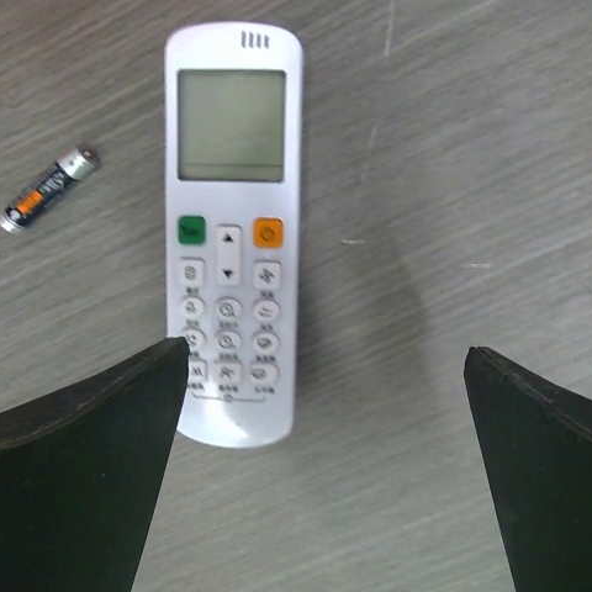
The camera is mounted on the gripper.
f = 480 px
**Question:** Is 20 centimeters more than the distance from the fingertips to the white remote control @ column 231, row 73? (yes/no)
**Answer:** Yes

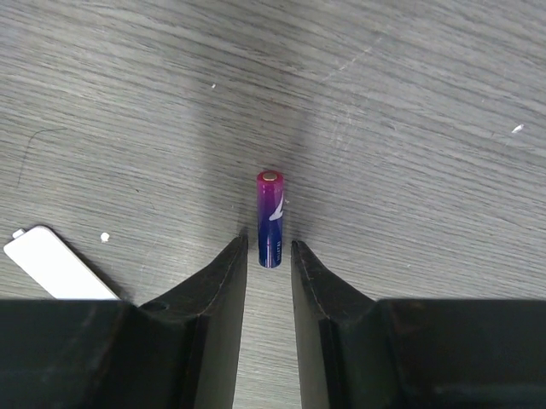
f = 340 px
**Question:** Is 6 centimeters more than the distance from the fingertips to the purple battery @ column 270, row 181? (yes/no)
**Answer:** Yes

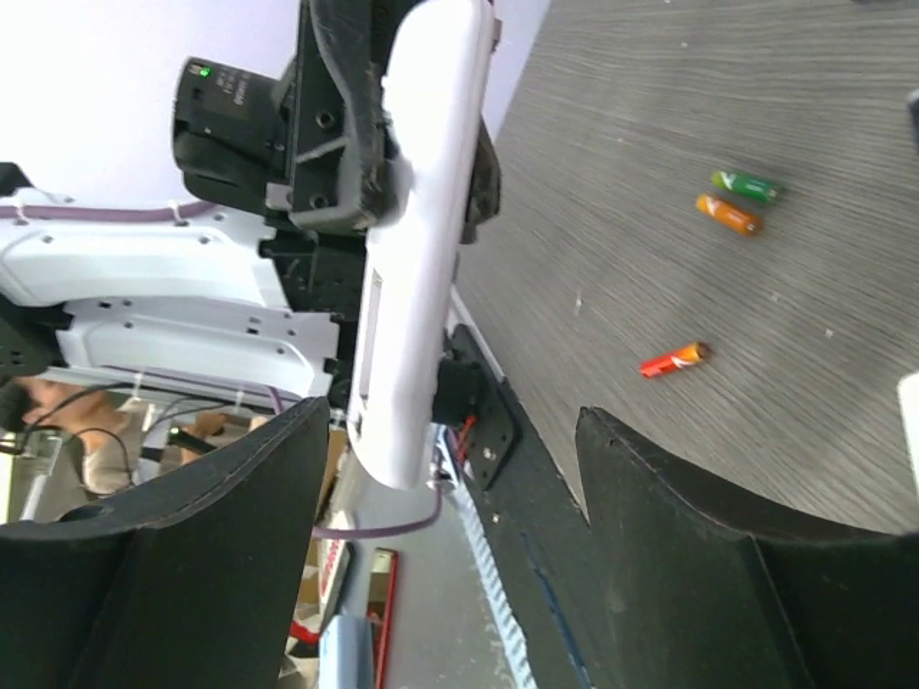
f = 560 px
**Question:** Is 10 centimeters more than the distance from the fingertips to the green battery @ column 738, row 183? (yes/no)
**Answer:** No

